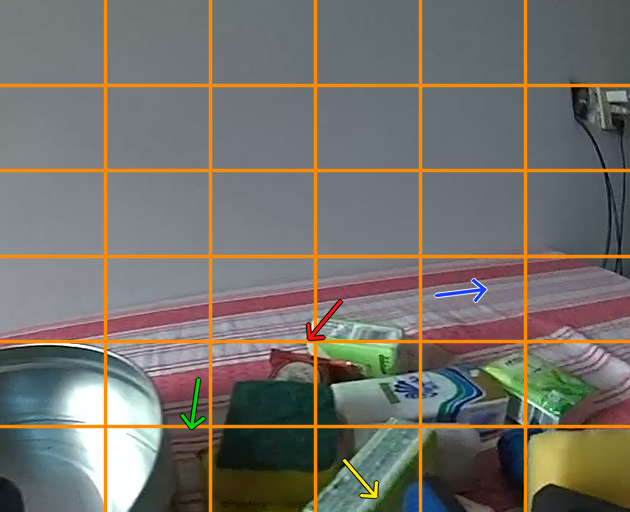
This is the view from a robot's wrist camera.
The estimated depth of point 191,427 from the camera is 272 mm.
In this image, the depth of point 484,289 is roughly 497 mm.
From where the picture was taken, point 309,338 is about 258 mm away.
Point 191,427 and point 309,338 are 98 mm apart.
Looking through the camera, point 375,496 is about 122 mm away.
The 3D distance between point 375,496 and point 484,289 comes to 415 mm.
